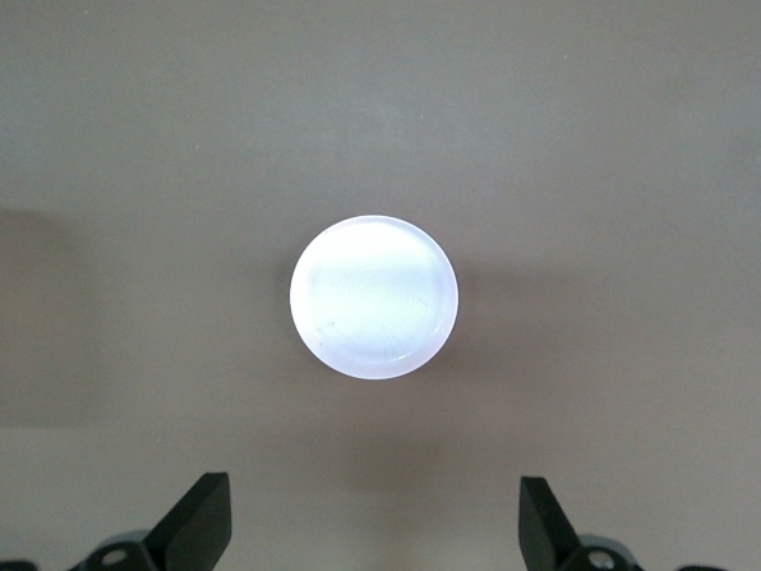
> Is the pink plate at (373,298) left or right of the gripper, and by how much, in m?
0.029 metres to the left.
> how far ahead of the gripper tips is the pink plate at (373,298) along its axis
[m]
0.397 metres.
